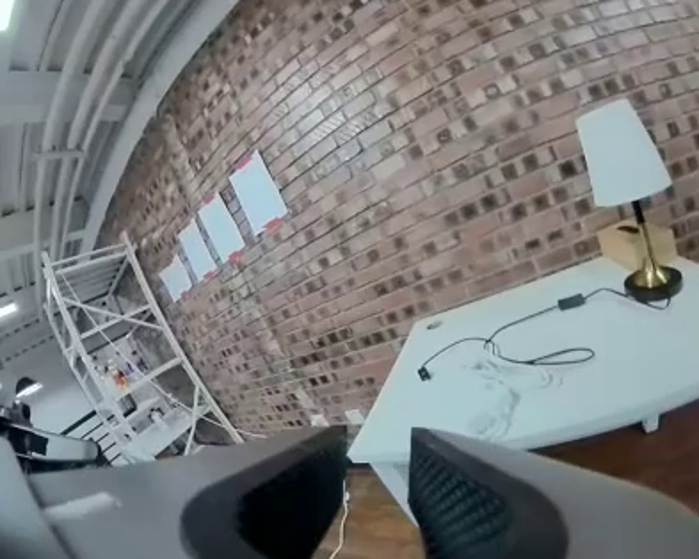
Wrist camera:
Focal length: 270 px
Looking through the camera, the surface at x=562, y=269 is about 691 mm away.
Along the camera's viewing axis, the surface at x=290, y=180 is 1019 mm out.
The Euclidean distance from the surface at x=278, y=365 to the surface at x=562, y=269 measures 1326 mm.
